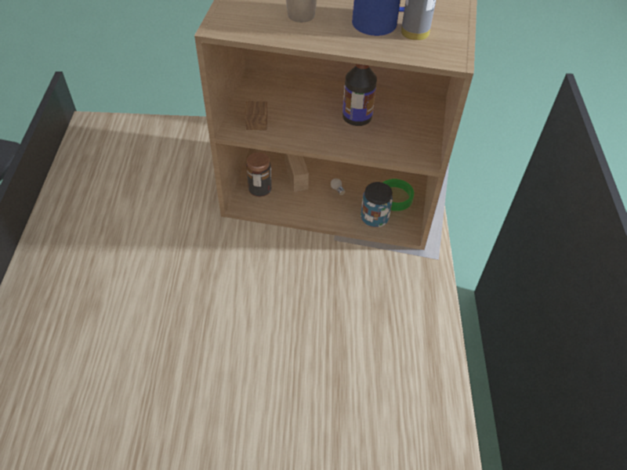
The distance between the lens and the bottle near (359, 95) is 1.32 m.
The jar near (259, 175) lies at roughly 1.52 m from the camera.
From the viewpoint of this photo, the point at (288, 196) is 1.60 m away.
